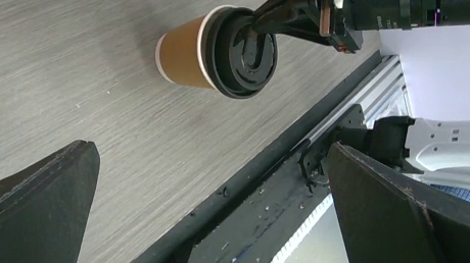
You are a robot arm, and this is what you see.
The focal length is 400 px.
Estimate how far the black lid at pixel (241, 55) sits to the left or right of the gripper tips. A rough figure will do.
Right: 1 inch.
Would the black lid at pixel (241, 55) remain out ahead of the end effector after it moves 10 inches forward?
No.
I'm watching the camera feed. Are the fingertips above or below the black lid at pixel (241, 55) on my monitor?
The fingertips appear below the black lid at pixel (241, 55) in the image.
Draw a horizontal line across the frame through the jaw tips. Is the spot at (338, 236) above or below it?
In the frame, the spot at (338, 236) is below the jaw tips.
